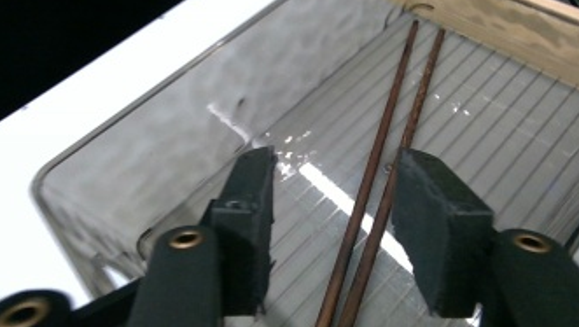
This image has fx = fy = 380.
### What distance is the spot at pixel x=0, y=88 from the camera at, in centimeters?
38.7 cm

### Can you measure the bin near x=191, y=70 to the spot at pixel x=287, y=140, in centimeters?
7.7 cm

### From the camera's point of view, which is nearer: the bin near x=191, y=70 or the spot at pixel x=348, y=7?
The bin near x=191, y=70

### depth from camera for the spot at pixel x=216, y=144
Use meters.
0.213 m

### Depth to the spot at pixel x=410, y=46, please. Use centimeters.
25.0 cm

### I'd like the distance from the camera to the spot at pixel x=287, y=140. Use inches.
9.0 in

